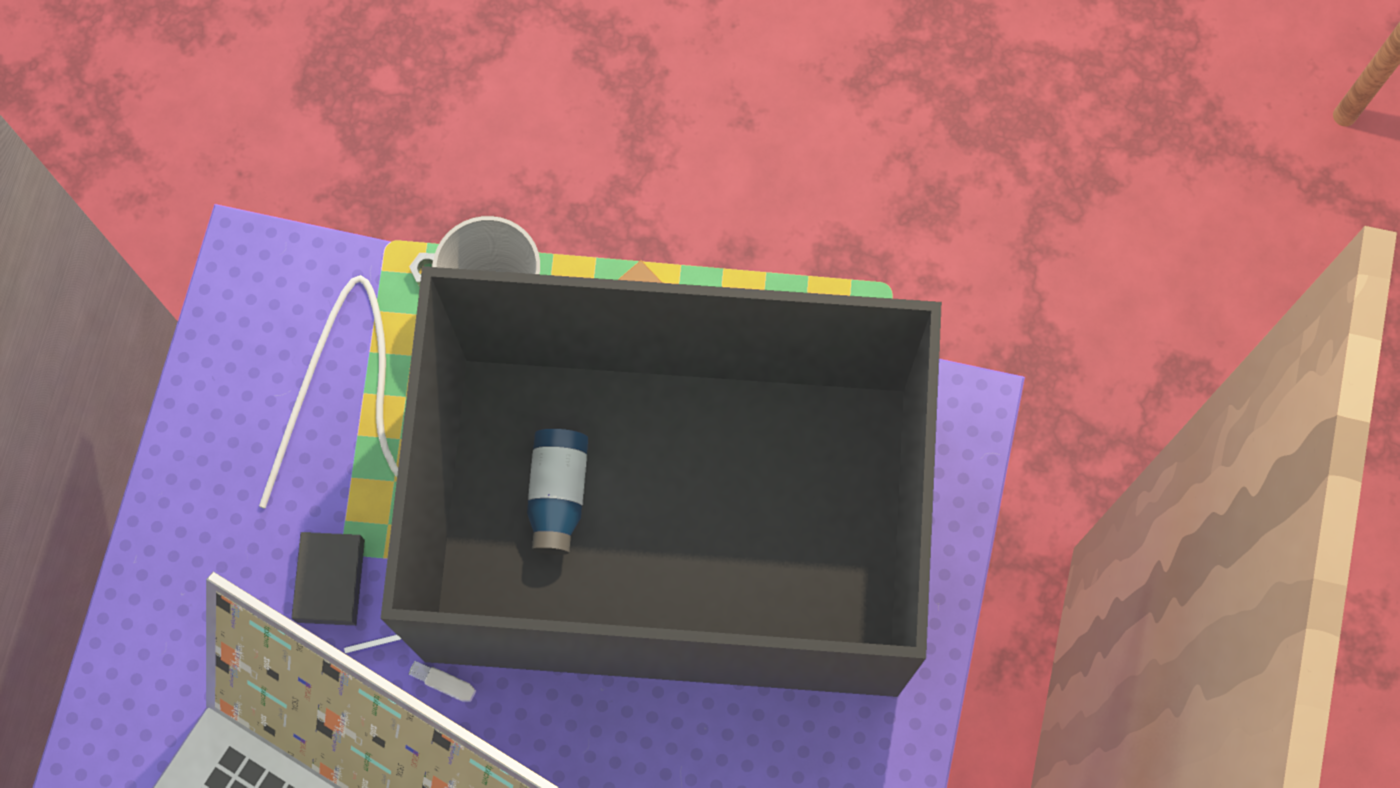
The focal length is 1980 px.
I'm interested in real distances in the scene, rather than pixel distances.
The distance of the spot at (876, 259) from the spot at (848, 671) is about 0.95 m.
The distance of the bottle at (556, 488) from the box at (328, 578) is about 0.20 m.
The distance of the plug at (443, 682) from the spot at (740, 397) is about 0.34 m.
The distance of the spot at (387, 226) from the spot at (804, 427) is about 0.88 m.
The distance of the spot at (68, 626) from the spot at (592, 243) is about 0.74 m.
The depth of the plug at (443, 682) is 1.57 m.
